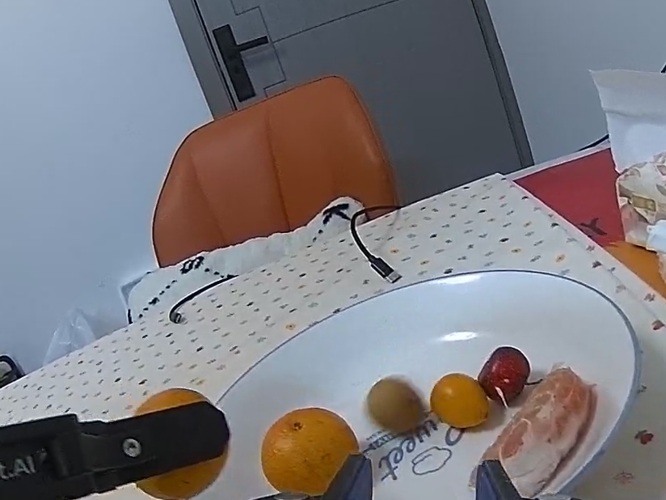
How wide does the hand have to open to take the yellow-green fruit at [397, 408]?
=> roughly 2.8 centimetres
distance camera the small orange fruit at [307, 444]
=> roughly 25.0 centimetres
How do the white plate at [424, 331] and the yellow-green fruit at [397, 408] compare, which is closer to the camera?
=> the yellow-green fruit
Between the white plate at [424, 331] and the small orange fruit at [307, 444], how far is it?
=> roughly 11.0 centimetres
